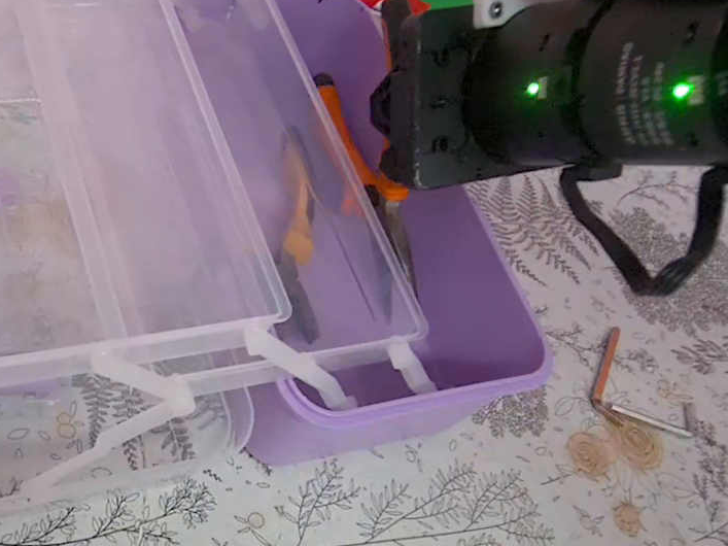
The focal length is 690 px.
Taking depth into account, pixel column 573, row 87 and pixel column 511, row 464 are 22.6 cm apart.
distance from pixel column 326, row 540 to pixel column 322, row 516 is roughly 1.2 cm
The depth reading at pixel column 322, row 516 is 36.4 cm.
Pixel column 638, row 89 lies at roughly 26.7 cm from the camera.
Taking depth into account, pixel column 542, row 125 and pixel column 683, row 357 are 32.3 cm apart.
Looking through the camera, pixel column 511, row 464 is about 44.6 cm away.
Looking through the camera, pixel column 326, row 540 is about 35.8 cm away.
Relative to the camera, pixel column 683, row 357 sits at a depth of 57.1 cm.
